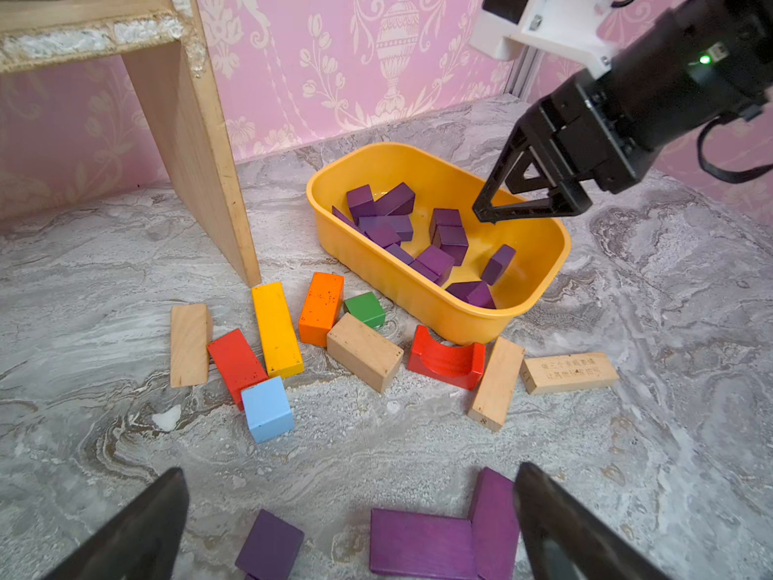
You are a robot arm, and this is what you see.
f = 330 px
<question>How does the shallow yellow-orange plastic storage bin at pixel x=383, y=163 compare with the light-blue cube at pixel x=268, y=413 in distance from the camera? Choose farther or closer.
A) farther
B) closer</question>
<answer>A</answer>
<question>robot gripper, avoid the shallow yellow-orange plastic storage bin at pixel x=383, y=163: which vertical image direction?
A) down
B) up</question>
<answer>A</answer>
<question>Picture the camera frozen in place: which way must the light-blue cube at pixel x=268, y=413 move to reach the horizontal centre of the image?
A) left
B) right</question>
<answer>B</answer>
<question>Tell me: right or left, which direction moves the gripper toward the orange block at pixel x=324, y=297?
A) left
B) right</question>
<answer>A</answer>
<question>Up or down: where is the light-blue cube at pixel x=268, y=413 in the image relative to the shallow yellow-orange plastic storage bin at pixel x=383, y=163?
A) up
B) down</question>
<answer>B</answer>
